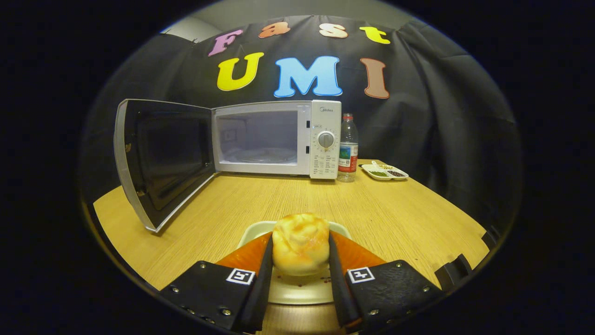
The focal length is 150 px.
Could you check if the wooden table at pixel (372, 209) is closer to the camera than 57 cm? Yes
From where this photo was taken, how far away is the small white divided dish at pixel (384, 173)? 48.3 cm
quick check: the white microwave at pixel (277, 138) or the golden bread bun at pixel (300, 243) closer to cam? The golden bread bun
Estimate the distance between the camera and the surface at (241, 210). 28.2 cm
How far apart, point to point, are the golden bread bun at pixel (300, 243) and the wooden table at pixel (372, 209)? 23.1 cm
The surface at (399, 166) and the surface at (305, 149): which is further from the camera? The surface at (399, 166)
